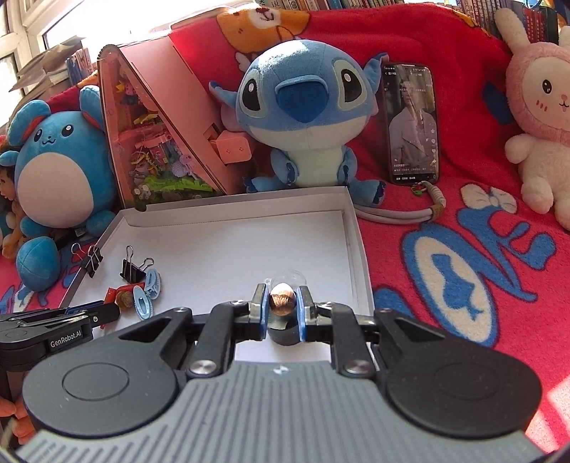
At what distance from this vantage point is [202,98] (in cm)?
30.3

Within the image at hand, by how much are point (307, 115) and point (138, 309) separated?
0.240 meters

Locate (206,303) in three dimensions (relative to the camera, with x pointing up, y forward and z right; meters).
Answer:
(-0.070, 0.228, -0.069)

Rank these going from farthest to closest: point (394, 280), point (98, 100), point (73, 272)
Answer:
point (73, 272)
point (98, 100)
point (394, 280)

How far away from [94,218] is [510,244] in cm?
54.1

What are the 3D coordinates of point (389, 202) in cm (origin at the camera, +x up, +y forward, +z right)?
(2.9, 29.2, 12.5)

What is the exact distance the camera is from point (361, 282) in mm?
202

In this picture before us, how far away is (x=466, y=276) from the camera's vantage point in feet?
0.655

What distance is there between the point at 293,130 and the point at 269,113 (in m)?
0.028

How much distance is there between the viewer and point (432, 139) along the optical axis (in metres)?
0.299

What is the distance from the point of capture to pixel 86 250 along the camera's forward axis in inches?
12.41

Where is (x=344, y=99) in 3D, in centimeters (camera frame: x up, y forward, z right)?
(11.9, 22.3, 5.8)

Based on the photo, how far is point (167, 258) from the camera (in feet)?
0.911

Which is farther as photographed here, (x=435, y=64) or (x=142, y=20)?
(x=142, y=20)

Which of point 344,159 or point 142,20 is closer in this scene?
point 344,159

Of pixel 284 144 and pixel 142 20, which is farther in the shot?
pixel 142 20

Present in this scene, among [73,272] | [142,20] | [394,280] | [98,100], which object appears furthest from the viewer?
[142,20]

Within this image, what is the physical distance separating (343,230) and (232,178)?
0.146 metres

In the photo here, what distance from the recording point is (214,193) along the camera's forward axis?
12.07 inches

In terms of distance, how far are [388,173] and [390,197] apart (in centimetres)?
4.5

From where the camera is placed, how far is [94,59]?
0.294 metres

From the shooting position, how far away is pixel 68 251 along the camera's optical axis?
0.319 meters

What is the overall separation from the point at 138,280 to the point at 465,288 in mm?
321
